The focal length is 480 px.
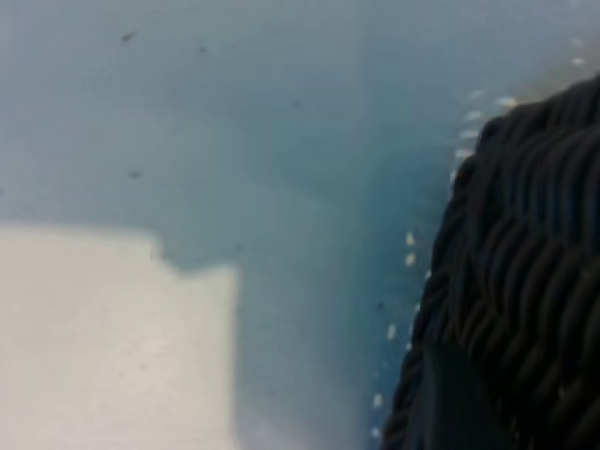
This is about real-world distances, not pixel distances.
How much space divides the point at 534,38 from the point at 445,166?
50 millimetres

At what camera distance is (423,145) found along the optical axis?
147 millimetres

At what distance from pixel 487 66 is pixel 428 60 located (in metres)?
0.021

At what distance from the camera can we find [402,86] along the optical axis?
0.141m

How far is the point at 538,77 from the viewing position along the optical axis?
0.516 feet

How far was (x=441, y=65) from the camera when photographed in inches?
5.68

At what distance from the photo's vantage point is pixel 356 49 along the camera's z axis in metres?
0.134

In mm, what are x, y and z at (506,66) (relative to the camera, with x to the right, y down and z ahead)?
(63, -46, 152)

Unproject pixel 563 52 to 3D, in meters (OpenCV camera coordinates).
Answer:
(0.084, -0.052, 0.159)

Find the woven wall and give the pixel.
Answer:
[516,282]

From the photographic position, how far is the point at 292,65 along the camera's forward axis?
0.421 feet

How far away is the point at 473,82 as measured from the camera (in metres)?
0.149

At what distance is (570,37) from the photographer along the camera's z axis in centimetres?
15.9
